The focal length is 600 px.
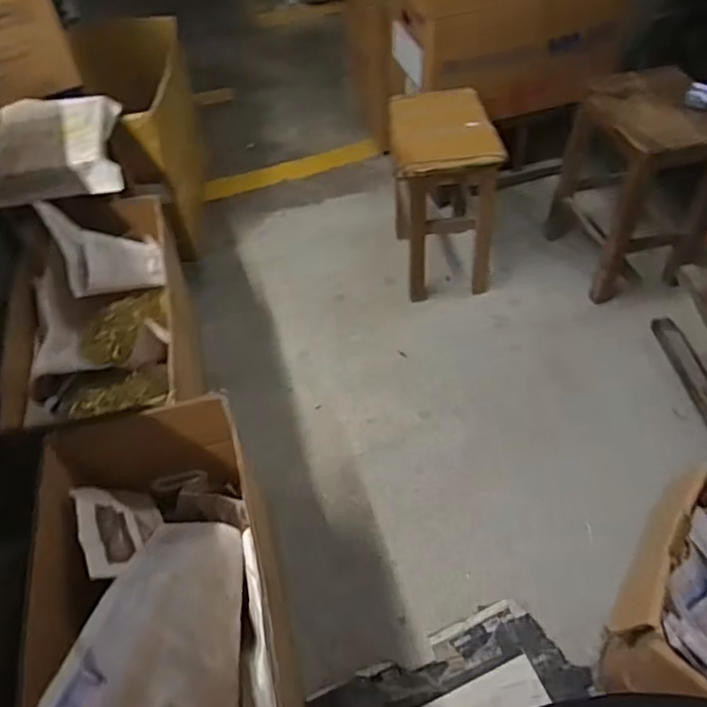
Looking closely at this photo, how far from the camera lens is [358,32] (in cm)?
218.0

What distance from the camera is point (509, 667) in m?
1.095

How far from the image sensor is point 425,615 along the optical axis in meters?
1.172

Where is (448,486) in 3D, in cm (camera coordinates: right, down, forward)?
(21.6, 30.3, 136.7)

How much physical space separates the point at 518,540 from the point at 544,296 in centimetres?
73.8

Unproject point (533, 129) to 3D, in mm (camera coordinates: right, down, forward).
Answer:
(599, -748, 2001)

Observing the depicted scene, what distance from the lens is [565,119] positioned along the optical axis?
1910 millimetres

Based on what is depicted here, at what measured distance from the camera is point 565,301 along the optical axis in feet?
5.665

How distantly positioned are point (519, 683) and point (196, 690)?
22.62 inches

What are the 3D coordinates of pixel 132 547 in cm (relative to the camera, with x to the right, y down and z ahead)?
(-33.5, 29.5, 91.3)

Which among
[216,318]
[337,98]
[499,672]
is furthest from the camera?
[337,98]

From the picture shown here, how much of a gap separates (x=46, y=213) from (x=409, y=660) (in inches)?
43.43

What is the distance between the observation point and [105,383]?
3.769ft

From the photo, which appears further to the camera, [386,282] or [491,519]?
[386,282]

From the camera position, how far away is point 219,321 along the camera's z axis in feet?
5.465

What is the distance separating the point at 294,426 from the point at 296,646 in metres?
0.532

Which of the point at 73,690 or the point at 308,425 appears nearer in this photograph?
the point at 73,690

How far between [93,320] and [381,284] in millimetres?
817

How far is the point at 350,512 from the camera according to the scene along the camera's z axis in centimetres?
130.6

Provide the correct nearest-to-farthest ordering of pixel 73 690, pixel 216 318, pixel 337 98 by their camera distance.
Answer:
pixel 73 690, pixel 216 318, pixel 337 98

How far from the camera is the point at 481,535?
1295mm

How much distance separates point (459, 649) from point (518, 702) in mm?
133

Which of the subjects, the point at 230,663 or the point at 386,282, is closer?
the point at 230,663
